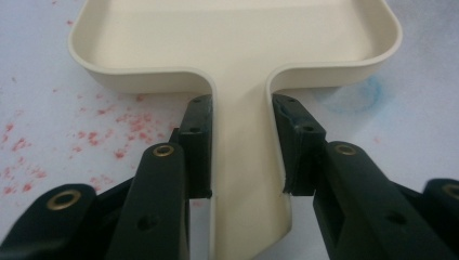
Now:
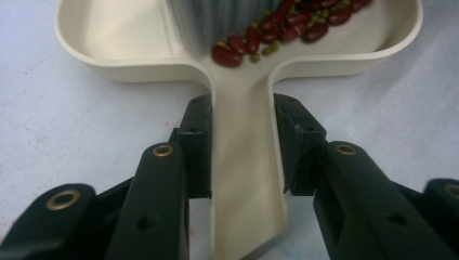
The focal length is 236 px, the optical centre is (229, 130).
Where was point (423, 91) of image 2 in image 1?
[427, 14]
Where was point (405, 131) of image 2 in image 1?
[414, 39]
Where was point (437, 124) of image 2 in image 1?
[437, 35]
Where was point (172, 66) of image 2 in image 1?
moved
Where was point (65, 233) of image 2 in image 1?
on the gripper
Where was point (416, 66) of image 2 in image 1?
out of view
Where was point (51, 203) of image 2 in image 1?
on the gripper
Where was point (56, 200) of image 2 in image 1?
on the gripper
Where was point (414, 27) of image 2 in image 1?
out of view
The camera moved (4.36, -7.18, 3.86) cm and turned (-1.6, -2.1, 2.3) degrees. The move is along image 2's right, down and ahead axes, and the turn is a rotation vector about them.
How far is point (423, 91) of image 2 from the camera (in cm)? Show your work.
In image 1: (427, 14)
Lens distortion: small
Without the rotation = (427, 14) rotated by (1.6, 2.1, -2.3) degrees = (440, -7)
Parallax in y = -7 - 91 = -98 px
Pixels from centre = -7 - 130 = -137 px
Depth = (focal length * move down - pixels from centre * move ahead) / parallax = (236 * (-7.18) - (-137) * 3.86) / (-98) = (-1694.48 - (-528.82)) / (-98) = -1165.66 / (-98) = 11.9 cm
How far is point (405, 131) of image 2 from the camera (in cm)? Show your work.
In image 1: (414, 39)
Lens distortion: small
Without the rotation = (414, 39) rotated by (1.6, 2.1, -2.3) degrees = (427, 21)
Parallax in y = 21 - 131 = -110 px
Pixels from centre = 21 - 130 = -109 px
Depth = (focal length * move down - pixels from centre * move ahead) / parallax = (236 * (-7.18) - (-109) * 3.86) / (-110) = (-1694.48 - (-420.74)) / (-110) = -1273.74 / (-110) = 11.6 cm
